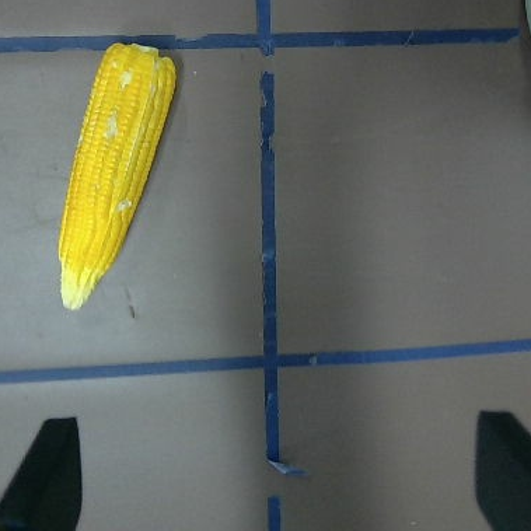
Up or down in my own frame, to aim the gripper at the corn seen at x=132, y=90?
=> up
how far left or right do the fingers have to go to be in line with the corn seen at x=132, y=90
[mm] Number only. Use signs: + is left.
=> 68
